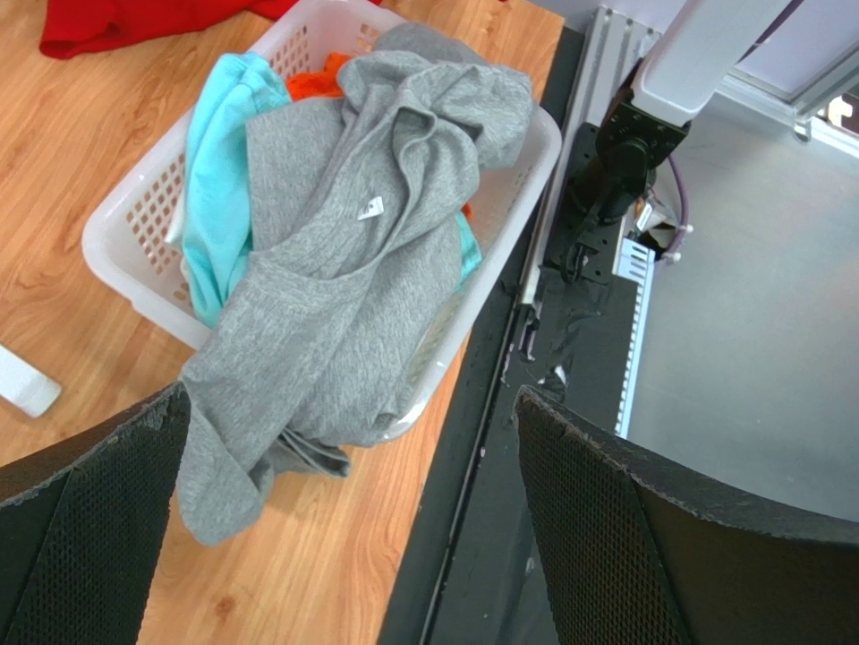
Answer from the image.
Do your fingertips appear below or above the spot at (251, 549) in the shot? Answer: above
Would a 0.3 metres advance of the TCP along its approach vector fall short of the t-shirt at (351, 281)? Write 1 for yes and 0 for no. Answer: 0
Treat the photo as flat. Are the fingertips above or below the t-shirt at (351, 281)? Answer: below
